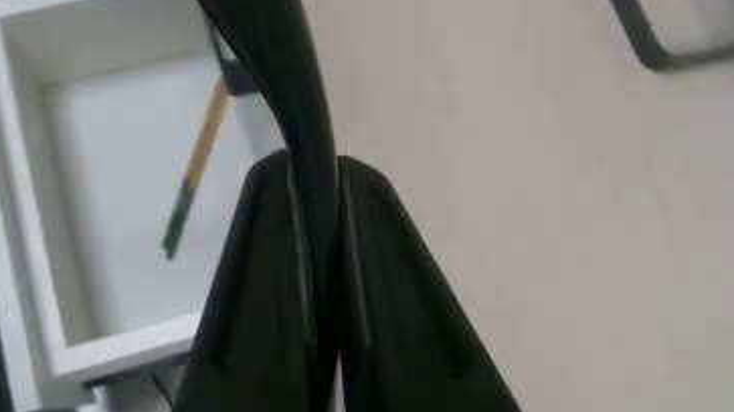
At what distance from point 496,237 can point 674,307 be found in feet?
0.269

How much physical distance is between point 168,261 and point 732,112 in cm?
48.4

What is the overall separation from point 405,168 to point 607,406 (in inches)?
4.78

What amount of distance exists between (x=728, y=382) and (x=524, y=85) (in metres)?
0.148

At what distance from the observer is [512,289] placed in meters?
0.278

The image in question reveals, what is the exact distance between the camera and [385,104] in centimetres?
28.3

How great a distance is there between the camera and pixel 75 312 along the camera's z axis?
55.8 centimetres

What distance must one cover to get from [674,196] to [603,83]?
0.059 meters

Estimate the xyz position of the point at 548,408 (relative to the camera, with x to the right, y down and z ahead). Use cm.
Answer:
(6.8, 7.8, 26.9)

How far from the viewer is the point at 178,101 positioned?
687 mm

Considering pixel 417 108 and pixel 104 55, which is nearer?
pixel 417 108

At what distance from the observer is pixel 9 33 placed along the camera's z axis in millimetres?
549

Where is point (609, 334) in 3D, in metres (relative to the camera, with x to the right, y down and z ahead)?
(0.096, 0.051, 0.286)

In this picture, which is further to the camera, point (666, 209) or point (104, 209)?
point (104, 209)

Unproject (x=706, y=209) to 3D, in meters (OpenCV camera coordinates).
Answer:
(0.148, 0.001, 0.320)

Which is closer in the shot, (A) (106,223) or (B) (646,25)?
(B) (646,25)

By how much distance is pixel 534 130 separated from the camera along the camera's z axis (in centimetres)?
30.3

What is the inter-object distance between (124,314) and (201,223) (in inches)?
4.60

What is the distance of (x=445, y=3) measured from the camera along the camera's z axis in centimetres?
30.8

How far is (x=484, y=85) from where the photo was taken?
0.301 metres

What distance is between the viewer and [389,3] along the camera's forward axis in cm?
29.8
